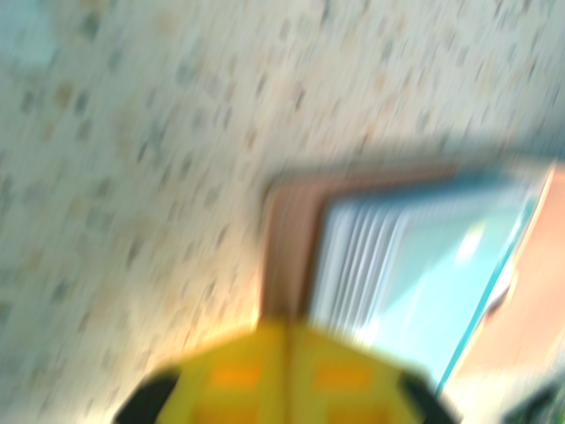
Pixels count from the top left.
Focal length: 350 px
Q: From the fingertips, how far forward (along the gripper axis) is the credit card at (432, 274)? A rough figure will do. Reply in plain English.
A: 8 millimetres ahead.
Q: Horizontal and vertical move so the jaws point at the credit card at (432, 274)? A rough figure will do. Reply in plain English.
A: 39 millimetres to the right and 16 millimetres up, roughly.
